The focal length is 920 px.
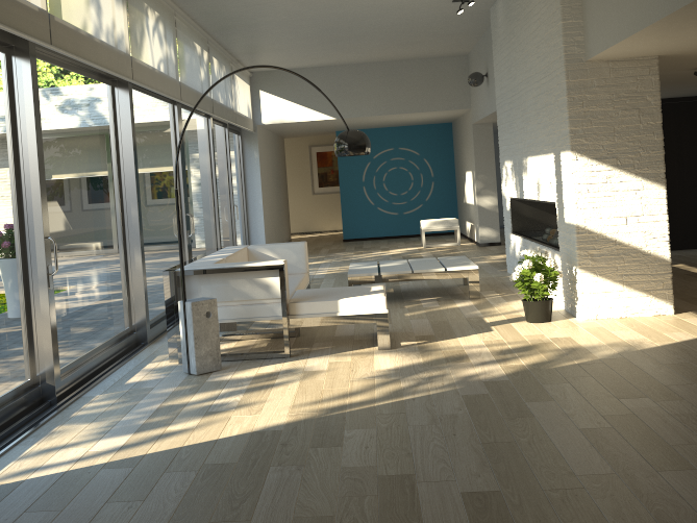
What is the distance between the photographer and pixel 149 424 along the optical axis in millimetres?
4765

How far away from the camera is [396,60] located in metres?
14.6

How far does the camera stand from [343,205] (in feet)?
59.9

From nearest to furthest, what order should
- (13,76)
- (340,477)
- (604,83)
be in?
(340,477) < (13,76) < (604,83)

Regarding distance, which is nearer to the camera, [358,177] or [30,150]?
[30,150]

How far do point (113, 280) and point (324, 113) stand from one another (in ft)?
27.4

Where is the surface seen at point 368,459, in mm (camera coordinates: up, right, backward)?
(-831, 81, -3948)

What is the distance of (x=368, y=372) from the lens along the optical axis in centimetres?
572

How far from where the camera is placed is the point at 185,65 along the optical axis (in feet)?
30.7

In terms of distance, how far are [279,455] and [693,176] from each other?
9412 millimetres

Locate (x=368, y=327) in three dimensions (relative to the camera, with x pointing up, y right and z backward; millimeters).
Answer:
(-525, 155, -7449)

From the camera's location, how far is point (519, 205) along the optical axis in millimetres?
10288

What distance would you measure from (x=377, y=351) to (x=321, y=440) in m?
2.14

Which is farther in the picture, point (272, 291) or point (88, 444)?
point (272, 291)

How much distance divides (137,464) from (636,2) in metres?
3.93

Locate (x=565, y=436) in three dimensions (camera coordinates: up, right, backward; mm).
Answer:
(-756, 940, -4128)

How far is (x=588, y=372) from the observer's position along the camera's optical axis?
535 cm

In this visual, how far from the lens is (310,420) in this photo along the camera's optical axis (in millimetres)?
4657

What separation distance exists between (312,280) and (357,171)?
23.5ft

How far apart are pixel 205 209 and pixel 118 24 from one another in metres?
3.80

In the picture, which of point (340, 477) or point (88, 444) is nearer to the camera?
point (340, 477)

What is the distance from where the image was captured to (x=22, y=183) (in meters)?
5.31

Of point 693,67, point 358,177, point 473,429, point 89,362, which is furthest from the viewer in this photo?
point 358,177
